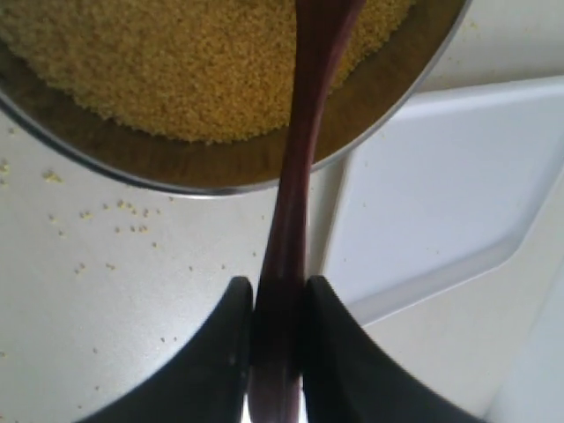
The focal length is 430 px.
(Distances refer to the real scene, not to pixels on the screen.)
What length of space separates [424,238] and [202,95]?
0.26m

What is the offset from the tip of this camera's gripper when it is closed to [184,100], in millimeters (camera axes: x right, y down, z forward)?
(-27, -59, 6)

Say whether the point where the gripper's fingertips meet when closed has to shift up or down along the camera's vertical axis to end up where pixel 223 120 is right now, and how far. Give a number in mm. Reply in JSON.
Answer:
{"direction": "up", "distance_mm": 55}

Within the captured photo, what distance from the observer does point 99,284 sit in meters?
0.20

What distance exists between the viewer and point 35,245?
6.86 inches

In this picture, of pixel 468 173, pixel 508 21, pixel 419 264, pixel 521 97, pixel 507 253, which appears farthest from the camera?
pixel 507 253

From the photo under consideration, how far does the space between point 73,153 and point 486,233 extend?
0.39 metres

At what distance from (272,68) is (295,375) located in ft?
0.29

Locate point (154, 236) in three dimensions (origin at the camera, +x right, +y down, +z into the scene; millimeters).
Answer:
(-58, 20, 203)

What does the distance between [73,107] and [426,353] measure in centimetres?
48.1

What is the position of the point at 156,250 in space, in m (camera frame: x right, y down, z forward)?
(-0.059, 0.028, 0.208)

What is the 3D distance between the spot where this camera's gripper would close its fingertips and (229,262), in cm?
12.3

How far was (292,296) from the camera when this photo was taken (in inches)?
4.10

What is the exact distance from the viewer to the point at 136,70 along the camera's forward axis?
11.4cm

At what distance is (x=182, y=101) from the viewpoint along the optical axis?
0.413 ft

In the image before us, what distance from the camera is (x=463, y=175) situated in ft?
1.05

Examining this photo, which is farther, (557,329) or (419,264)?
(557,329)

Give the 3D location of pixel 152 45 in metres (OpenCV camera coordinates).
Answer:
(-0.033, -0.038, 0.114)

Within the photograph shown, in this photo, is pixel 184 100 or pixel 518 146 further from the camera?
pixel 518 146

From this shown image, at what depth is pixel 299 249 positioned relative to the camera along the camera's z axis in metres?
0.10

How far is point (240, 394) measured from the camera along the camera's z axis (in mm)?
80

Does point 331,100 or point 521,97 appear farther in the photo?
point 521,97

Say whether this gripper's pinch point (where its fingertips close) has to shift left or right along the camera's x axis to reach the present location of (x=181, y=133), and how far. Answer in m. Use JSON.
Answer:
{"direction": "left", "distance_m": 0.029}

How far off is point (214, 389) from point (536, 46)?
30.5cm

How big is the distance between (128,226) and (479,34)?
215 millimetres

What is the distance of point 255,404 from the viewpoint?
0.344ft

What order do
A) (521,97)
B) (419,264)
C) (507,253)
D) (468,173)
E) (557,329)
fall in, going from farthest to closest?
(557,329) > (507,253) > (419,264) > (468,173) > (521,97)
